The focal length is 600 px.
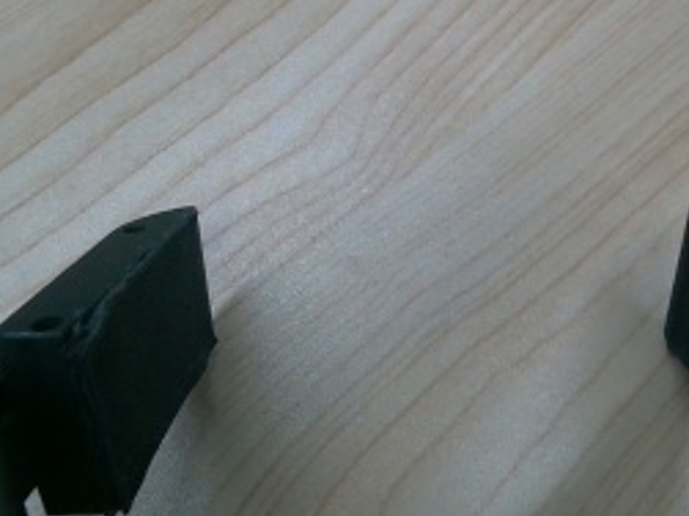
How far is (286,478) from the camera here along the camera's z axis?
9.8 centimetres

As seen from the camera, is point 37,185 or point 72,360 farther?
point 37,185

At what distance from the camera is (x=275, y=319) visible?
4.31 inches

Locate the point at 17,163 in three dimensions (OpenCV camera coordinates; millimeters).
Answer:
(-66, -19, 128)

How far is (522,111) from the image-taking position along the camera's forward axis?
124 millimetres

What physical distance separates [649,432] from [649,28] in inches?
3.58

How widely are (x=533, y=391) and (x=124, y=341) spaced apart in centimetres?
6.6

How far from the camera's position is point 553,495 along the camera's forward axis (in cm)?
9.3

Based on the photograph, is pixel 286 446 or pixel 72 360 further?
pixel 286 446

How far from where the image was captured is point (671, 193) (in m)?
0.11

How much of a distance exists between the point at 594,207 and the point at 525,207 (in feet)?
0.04

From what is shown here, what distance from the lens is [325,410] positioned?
0.10 m

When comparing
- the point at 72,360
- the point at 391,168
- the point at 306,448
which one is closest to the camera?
the point at 72,360

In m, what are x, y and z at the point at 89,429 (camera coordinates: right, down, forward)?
(-0.028, 0.019, 0.068)

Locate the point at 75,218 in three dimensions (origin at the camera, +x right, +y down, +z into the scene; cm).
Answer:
(-5.2, -0.8, 12.1)

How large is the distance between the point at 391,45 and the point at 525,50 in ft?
0.10

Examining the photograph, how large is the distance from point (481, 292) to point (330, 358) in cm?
3.0

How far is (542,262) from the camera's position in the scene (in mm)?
109

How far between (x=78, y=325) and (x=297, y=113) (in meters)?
0.07

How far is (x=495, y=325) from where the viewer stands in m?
0.10

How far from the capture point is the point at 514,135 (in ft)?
0.40

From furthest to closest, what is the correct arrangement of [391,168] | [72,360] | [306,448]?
[391,168] → [306,448] → [72,360]

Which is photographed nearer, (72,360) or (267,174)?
(72,360)
